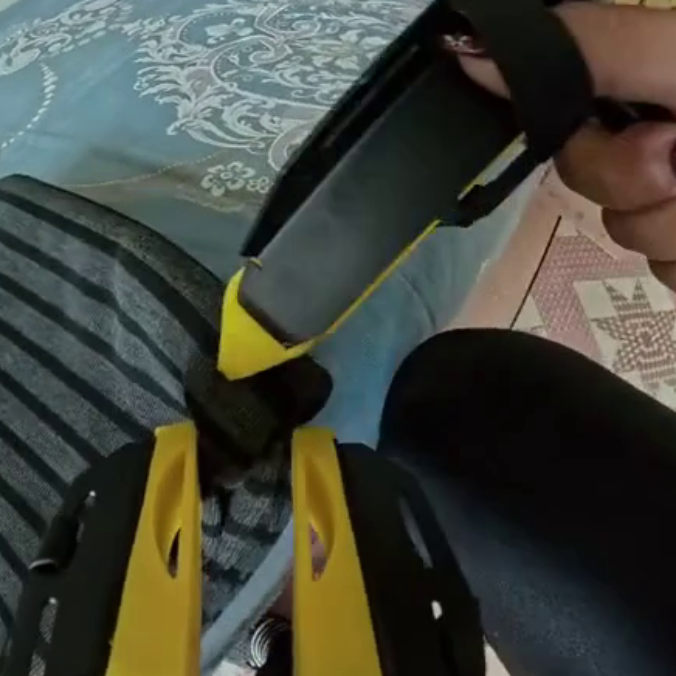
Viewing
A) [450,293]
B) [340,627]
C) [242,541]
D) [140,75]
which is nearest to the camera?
[340,627]

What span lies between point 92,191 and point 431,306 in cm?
34.3

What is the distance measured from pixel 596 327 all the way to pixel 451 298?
3.115 ft

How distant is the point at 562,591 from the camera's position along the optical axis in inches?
6.52

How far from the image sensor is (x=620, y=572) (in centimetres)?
15.5

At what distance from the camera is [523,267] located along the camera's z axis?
1169 mm

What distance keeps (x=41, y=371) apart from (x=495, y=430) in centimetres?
27.8

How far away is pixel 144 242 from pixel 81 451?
0.138 meters

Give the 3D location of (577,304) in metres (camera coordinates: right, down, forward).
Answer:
(0.655, -0.118, 1.135)

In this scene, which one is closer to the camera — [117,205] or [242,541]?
[242,541]

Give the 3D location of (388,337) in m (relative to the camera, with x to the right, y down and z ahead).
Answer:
(0.038, -0.001, 0.329)

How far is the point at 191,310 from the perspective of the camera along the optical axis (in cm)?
24.0

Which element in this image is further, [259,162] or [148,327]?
[259,162]

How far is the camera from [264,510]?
21.2 centimetres

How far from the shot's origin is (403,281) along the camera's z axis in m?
0.343

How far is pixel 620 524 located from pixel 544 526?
0.037 m

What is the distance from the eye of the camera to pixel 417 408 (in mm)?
248

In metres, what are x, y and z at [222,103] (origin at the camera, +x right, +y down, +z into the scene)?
(-0.114, -0.268, 0.452)

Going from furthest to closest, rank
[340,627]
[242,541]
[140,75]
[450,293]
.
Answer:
1. [140,75]
2. [450,293]
3. [242,541]
4. [340,627]

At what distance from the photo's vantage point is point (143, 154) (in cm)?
41.6

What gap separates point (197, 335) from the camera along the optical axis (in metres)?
0.233

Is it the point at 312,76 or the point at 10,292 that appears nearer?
the point at 10,292

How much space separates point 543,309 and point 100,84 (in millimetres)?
1075
